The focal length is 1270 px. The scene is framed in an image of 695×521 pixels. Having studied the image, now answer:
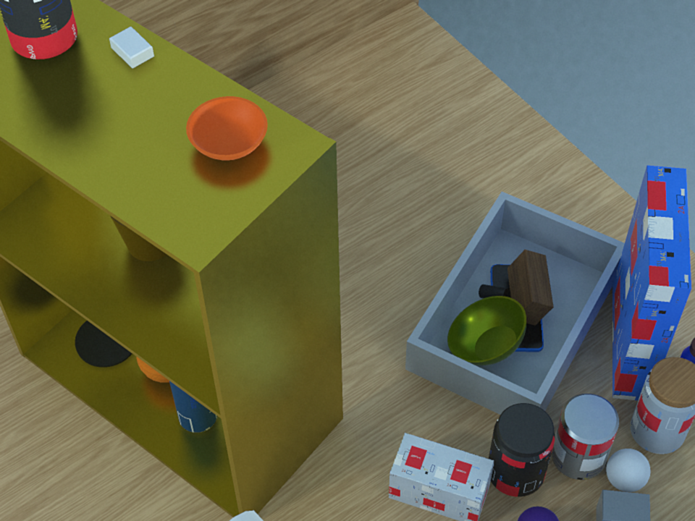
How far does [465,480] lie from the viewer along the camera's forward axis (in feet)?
5.278

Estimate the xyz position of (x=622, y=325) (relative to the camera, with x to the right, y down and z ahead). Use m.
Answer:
(0.375, 0.089, 1.724)

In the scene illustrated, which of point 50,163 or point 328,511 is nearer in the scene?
point 50,163

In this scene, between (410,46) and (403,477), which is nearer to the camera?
(403,477)

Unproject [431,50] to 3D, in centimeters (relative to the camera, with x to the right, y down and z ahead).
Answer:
(14.4, -35.8, 215.7)

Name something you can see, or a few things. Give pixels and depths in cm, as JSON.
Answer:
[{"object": "bowl", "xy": [226, 127], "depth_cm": 128.1}]

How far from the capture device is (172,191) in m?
1.239

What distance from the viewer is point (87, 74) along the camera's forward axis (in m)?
1.332

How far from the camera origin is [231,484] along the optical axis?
5.520 ft

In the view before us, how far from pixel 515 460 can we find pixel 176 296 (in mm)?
471

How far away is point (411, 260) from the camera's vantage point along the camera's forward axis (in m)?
1.902

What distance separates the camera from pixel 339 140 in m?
2.041

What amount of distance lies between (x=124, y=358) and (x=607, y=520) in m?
0.697

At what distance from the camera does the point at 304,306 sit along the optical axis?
56.26 inches

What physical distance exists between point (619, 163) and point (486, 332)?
3.767 ft

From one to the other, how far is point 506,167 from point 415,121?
0.560ft

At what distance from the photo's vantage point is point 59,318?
1831mm
